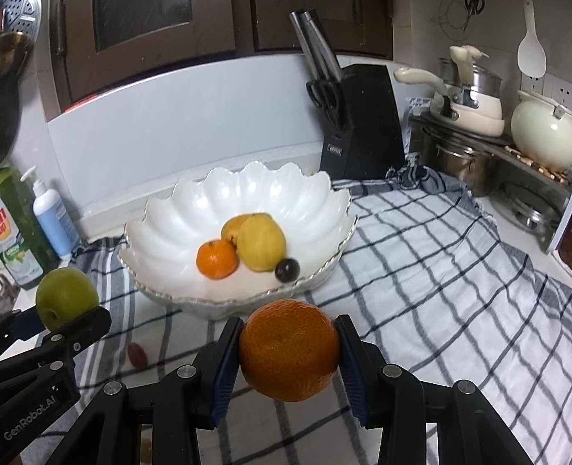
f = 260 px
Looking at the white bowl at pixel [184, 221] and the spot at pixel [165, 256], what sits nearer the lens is the spot at pixel [165, 256].
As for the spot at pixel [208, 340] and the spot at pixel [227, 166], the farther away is the spot at pixel [227, 166].
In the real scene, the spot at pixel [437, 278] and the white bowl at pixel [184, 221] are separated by 361 millimetres, point to point.
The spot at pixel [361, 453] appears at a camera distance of 137 millimetres.
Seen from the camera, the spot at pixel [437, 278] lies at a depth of 275 millimetres.
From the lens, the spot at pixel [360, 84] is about 356 millimetres away.
